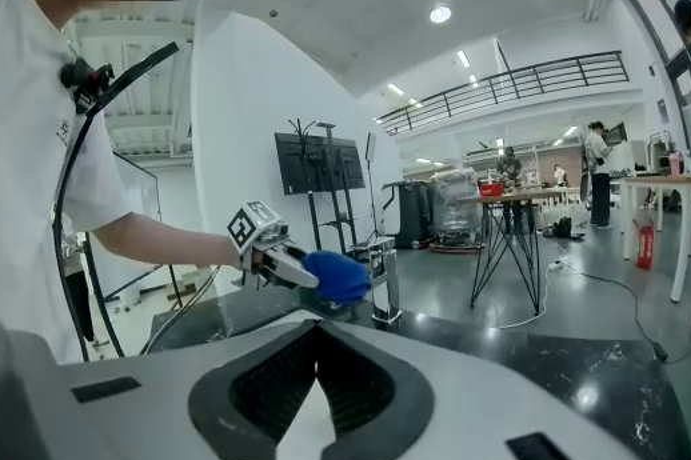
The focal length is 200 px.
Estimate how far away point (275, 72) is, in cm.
224.1
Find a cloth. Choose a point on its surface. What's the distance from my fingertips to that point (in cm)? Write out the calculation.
Where the fingertips would meet: pixel (303, 319), depth ≈ 10.7 cm
Cloth: pixel (343, 279), depth ≈ 29.3 cm
Ahead = object depth − fingertip depth = 29.3 − 10.7 = 18.6 cm
Right of the fingertips ≈ 4.7 cm
Down from the fingertips ≈ 2.8 cm
Distance = √(ahead² + right² + down²) = √(18.6² + 4.7² + 2.8²) = 19.4 cm
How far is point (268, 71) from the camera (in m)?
2.173
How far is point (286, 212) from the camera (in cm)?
229.6
